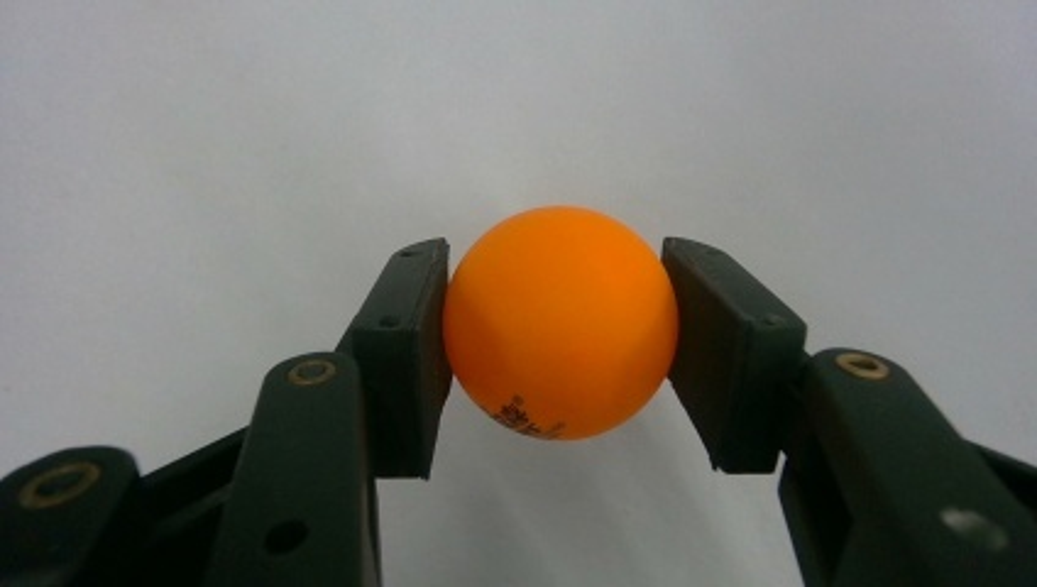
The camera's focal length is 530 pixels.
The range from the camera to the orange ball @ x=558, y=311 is 8.6 cm.
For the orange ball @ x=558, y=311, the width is 4.0 cm.
